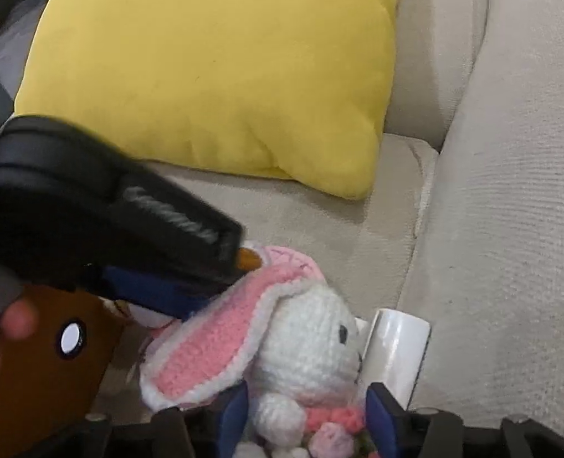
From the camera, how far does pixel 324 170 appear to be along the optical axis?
280 millimetres

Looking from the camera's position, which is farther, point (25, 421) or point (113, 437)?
point (25, 421)

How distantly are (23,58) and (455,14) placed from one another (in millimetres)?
2222

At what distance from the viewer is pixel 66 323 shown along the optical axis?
226 millimetres

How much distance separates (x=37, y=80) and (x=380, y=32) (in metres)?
0.360

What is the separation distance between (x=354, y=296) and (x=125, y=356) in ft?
0.557

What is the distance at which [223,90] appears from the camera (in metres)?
0.287

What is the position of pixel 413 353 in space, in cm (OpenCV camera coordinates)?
(6.4, 6.0, 18.7)

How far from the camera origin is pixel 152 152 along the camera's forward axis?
337 millimetres

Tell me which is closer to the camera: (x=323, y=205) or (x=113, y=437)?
(x=113, y=437)

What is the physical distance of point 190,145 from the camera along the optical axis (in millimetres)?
314

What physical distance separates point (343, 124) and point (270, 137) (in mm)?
51

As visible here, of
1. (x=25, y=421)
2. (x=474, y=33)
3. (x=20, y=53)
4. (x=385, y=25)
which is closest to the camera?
(x=25, y=421)

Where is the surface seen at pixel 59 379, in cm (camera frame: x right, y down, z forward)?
(-14.5, 9.0, 22.4)

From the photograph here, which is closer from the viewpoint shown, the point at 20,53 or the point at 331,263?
the point at 331,263

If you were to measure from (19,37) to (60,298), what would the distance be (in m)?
2.671

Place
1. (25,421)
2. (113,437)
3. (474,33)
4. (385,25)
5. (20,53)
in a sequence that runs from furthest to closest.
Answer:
(20,53), (474,33), (385,25), (25,421), (113,437)

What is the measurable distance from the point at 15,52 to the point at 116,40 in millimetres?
2259

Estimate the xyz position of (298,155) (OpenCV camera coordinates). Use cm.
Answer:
(1.1, -5.1, 28.3)

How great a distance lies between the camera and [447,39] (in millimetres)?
358

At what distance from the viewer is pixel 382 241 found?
0.299 meters

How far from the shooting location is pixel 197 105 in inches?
11.71

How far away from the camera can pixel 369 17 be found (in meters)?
0.265
